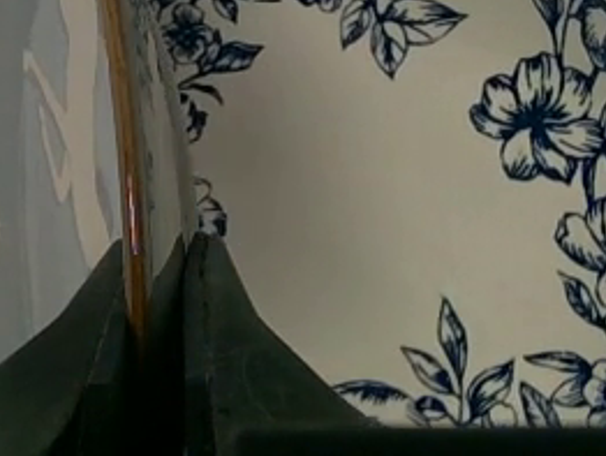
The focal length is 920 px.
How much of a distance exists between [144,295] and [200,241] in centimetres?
2.9

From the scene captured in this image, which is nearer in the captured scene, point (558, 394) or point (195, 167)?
point (558, 394)

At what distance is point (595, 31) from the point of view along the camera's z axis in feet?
0.771

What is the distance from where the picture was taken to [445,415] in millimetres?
275

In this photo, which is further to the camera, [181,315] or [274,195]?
[274,195]

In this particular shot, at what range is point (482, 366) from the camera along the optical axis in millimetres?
269

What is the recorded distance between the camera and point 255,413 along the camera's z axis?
0.082 m

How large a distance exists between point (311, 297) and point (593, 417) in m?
0.089

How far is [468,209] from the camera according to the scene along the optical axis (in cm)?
26.9

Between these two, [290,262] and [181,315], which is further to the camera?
[290,262]

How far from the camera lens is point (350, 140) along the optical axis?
0.286 m

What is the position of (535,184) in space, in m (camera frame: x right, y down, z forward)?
(0.063, -0.013, 0.258)

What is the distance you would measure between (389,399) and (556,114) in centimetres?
9.7

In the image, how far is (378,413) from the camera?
0.284 m

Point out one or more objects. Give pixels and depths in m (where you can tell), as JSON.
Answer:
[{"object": "grey plate", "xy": [26, 86]}, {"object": "white plate", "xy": [477, 167], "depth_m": 0.266}]

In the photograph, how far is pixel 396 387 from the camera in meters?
0.282

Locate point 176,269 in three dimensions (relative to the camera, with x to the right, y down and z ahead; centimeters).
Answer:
(-1.7, 0.6, 12.6)

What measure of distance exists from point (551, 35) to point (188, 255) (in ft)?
0.492
